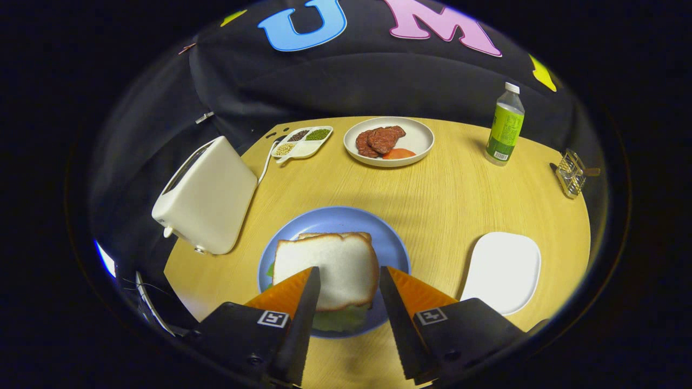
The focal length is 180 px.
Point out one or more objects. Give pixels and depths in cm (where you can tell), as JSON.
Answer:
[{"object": "small wire rack", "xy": [572, 174]}, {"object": "wooden table", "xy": [448, 194], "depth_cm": 26.4}, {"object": "white tray", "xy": [503, 270]}, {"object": "blue plate", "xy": [335, 219], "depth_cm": 26.1}, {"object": "green-labelled bottle", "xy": [506, 125]}, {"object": "white toaster", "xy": [207, 197], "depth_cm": 22.5}]

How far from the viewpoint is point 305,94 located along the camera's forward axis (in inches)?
21.21

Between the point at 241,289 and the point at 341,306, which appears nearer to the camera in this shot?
the point at 341,306

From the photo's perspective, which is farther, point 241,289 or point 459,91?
point 459,91

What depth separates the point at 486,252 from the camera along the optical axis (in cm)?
17.8

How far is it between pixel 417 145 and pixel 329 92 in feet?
1.313

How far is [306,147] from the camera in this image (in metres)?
0.435

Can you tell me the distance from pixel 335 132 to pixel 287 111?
1.127ft

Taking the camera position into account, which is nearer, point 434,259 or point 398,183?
point 434,259

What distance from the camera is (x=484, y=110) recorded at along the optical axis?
0.374m

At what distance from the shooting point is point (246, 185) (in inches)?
13.39

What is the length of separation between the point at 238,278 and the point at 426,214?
335mm

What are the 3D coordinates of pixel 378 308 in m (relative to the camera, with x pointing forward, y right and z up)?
(0.162, 0.030, -0.137)

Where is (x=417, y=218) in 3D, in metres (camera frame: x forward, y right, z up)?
(0.251, 0.099, -0.028)

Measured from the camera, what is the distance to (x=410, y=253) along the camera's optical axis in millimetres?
218

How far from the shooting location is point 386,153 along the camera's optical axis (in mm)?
351

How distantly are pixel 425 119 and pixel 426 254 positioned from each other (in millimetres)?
465

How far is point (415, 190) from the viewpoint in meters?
0.286
